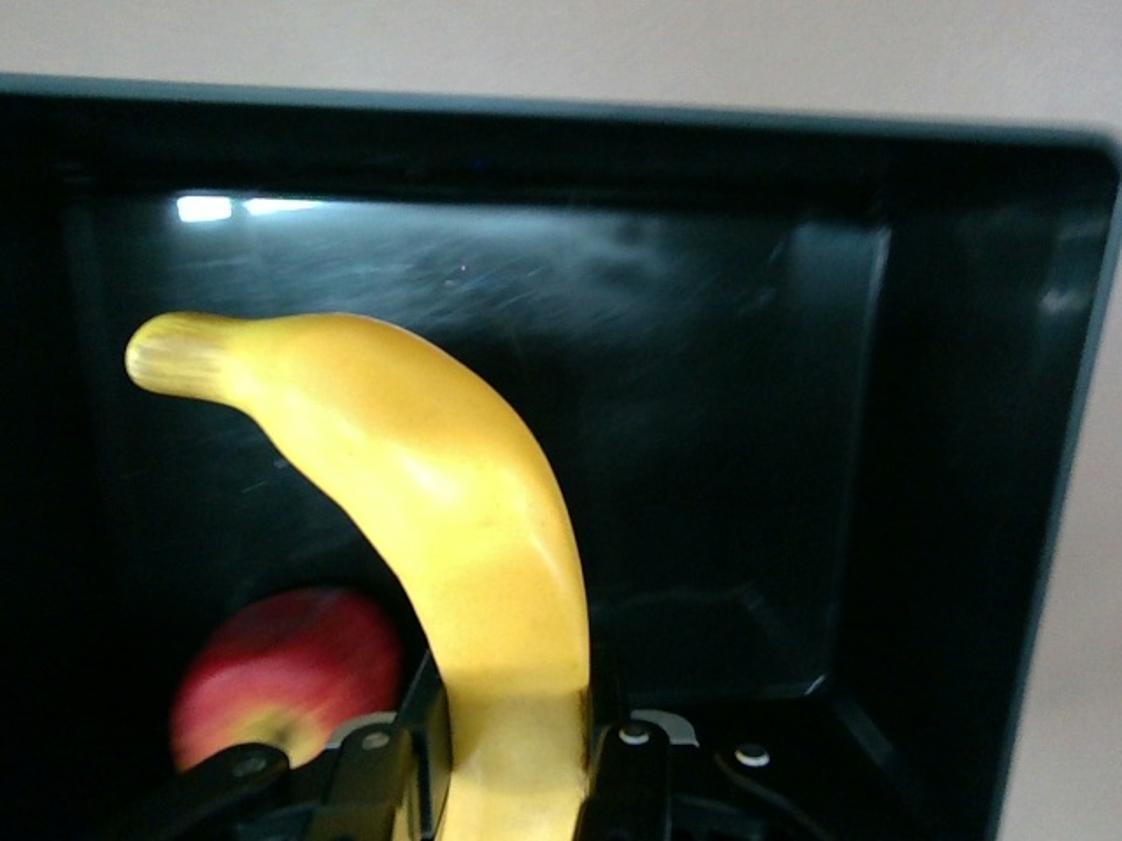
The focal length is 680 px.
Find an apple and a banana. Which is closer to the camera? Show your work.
Apple: pixel (305, 661), depth ≈ 23.7 cm
Banana: pixel (398, 433), depth ≈ 11.8 cm
Compare the depths: 11.8 < 23.7
Answer: banana
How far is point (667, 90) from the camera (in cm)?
25.0
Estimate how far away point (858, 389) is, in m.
0.28
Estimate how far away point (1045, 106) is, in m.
0.26
